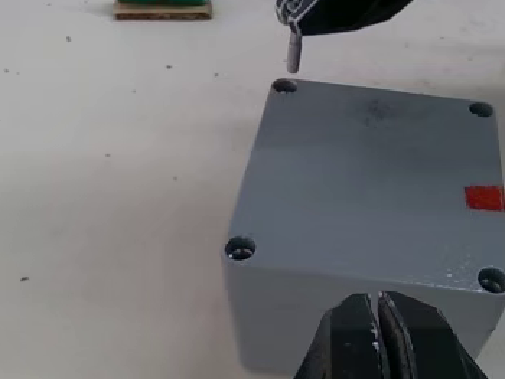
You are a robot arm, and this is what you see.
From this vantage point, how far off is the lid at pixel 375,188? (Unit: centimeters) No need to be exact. approximately 15 centimeters
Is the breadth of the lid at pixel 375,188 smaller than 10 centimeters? yes
